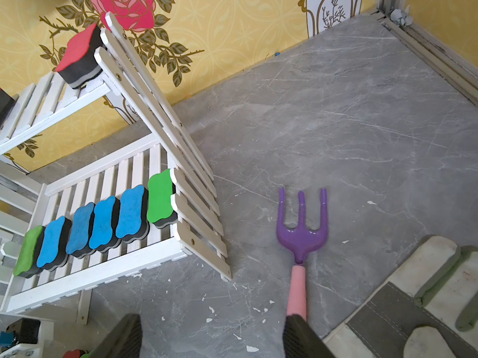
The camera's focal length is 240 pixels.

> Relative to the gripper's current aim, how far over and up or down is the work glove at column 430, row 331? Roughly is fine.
right: 9 inches and down: 6 inches
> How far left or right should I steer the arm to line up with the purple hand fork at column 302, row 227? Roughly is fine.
right: 5 inches
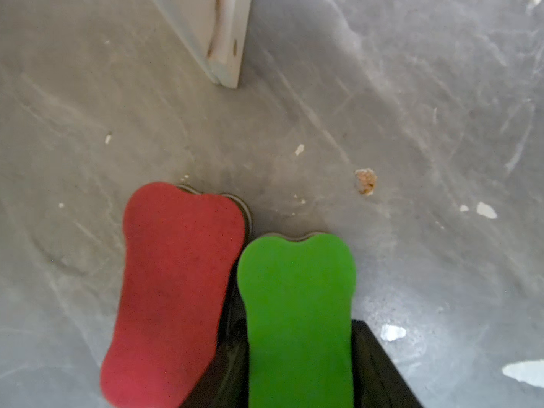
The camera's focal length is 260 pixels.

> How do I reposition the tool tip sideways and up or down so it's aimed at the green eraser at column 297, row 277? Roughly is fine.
right: 0 inches and up: 1 inch
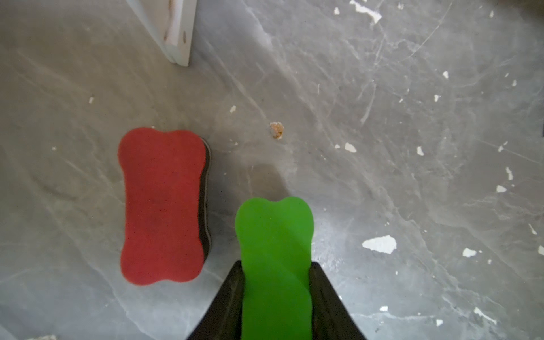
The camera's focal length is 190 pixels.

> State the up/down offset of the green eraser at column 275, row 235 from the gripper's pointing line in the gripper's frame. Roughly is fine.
up: 1 inch
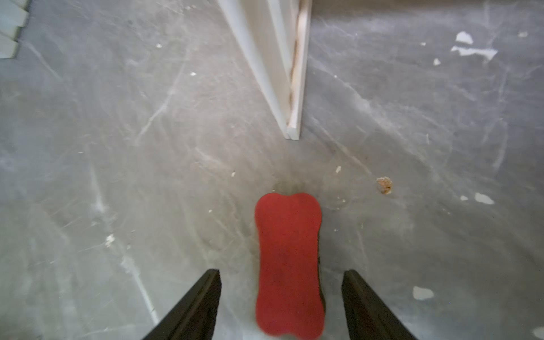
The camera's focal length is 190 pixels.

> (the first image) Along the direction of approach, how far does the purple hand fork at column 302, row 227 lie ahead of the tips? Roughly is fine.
9 inches
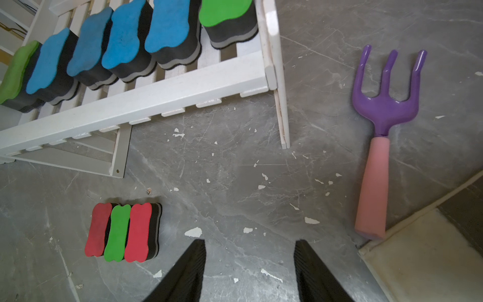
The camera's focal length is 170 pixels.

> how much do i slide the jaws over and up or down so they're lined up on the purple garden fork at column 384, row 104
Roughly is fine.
right: 7 inches and up: 2 inches
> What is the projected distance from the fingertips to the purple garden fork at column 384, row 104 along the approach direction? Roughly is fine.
6 inches
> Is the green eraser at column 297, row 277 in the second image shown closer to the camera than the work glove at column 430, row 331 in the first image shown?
yep
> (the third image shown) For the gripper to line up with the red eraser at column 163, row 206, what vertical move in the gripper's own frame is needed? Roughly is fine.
up: 1 inch
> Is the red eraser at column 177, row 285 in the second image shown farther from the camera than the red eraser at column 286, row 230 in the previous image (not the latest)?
nope
